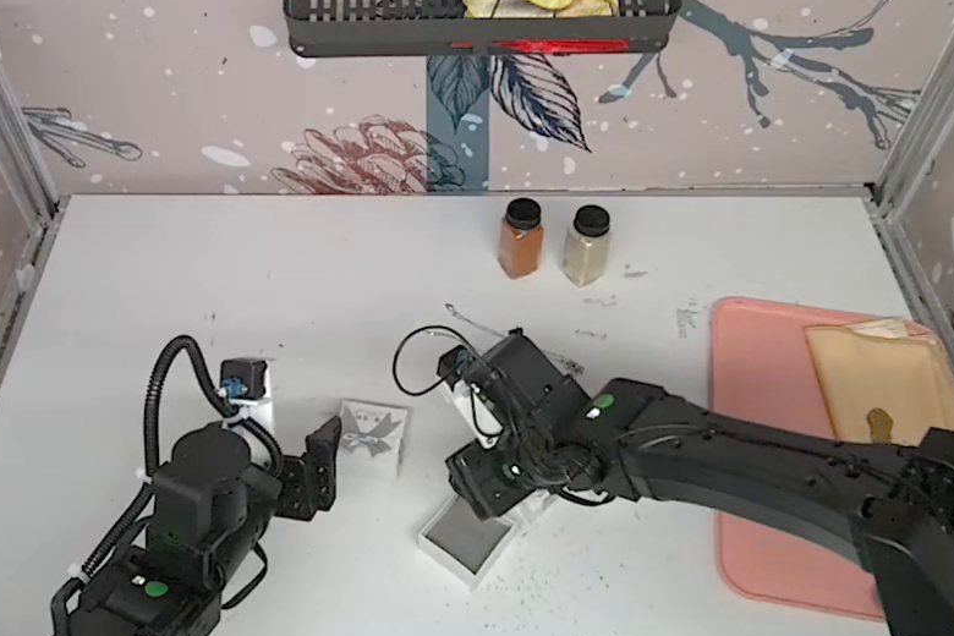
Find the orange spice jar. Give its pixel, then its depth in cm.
(521, 237), 108.0 cm
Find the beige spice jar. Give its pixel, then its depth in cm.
(587, 244), 107.4 cm
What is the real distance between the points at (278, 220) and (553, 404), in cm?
65.6
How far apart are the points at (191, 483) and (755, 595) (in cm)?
57.3
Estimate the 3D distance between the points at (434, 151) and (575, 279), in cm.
26.7
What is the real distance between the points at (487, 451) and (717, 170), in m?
0.654
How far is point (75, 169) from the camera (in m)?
1.234
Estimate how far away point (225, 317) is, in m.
1.103
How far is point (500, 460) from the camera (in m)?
0.778
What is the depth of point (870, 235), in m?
1.199
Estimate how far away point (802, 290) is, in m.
1.142
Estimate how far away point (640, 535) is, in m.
0.922
